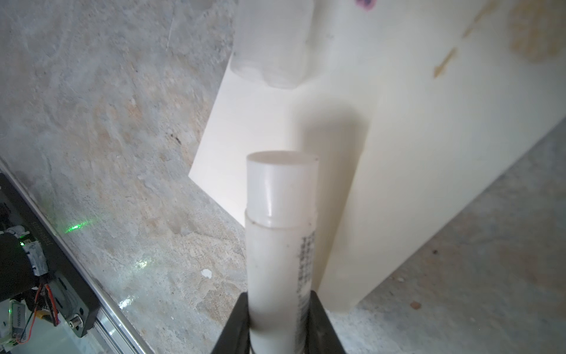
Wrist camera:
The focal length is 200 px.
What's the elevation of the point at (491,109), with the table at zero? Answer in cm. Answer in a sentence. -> Its height is 0.0 centimetres.
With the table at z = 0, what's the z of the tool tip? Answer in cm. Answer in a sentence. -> The tips are 1.8 centimetres up.
